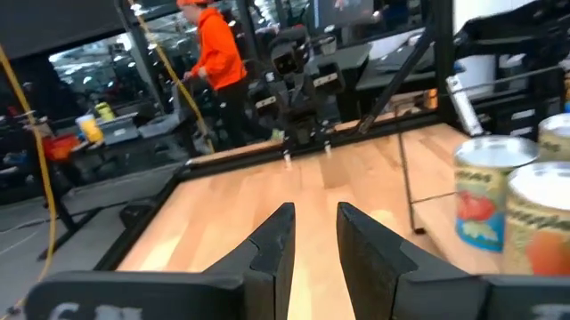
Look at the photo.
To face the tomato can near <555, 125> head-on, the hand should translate twenty-two centimetres right and zero centimetres up.
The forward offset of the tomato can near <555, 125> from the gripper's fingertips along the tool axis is fifteen centimetres.
